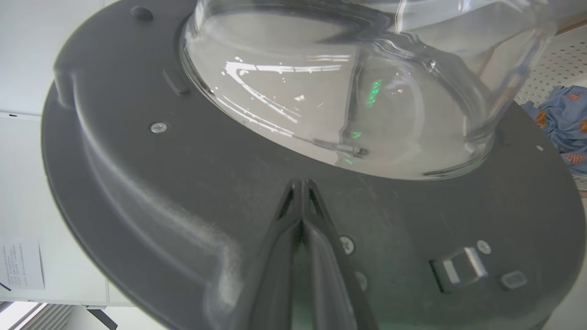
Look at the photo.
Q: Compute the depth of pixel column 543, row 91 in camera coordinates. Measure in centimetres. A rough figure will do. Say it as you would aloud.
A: thirty-four centimetres
